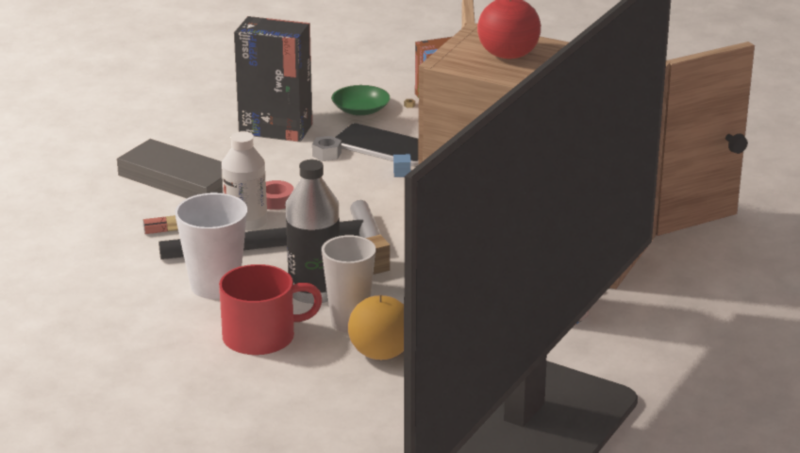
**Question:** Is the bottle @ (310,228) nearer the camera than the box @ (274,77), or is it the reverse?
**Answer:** bottle

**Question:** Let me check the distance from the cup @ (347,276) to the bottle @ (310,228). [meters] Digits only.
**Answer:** 0.09

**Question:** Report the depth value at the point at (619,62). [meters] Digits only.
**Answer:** 2.05

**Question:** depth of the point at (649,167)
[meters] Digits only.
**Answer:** 2.22

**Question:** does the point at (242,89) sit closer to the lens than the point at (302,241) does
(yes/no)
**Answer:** no

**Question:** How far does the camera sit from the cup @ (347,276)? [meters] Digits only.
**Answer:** 2.24

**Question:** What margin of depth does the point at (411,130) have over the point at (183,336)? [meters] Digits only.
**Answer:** 0.49

